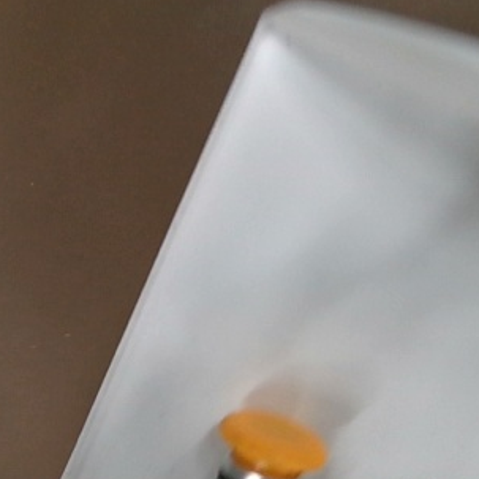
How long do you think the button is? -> 43 mm or so.
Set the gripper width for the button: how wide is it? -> About 25 mm across.
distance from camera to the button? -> It's roughly 234 mm from the lens.
